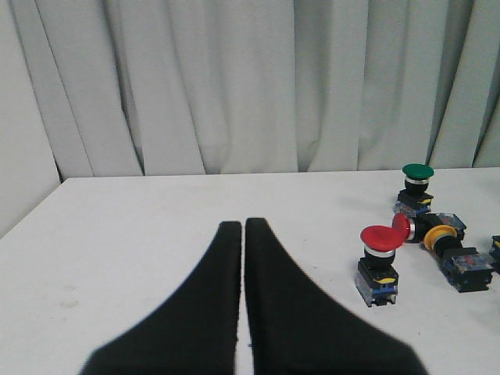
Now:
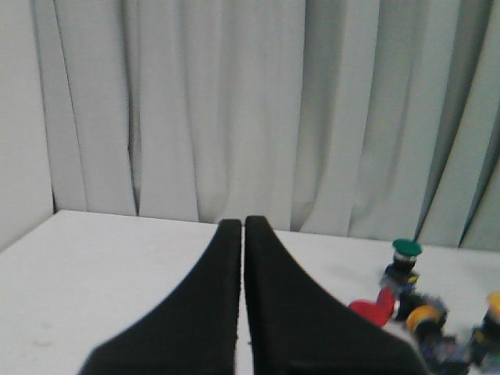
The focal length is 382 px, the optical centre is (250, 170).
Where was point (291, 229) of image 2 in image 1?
[298, 170]
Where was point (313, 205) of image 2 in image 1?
[319, 142]
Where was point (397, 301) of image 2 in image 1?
[412, 224]
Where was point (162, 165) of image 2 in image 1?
[159, 120]
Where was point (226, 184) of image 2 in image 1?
[228, 132]
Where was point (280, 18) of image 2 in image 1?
out of view
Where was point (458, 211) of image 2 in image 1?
[468, 128]
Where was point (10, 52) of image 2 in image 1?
out of view
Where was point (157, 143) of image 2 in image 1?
[151, 98]
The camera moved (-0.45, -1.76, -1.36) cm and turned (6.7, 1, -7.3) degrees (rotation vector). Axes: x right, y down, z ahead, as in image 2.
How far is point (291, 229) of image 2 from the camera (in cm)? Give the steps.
In image 1: (298, 170)
Lens distortion: small
With the camera's turn undone = (298, 170) rotated by (-6.7, -1, 7.3) degrees = (288, 220)
Shift in y = 220 − 229 = -9 px, too small to triangulate
Depth by eye ≈ 69.0 cm
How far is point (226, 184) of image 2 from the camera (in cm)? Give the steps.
In image 1: (228, 132)
Lens distortion: small
With the camera's turn undone = (228, 132) rotated by (-6.7, -1, 7.3) degrees = (224, 174)
Shift in y = 174 − 184 = -10 px
Pixels from centre = 174 − 170 = 4 px
Depth = (focal length × move down − pixels from centre × move ahead) ÷ shift = (382 × (-1.76) − 4 × (-1.36)) ÷ (-10) = (-672.32 − (-5.44)) ÷ (-10) = -666.88 ÷ (-10) = 66.7 cm
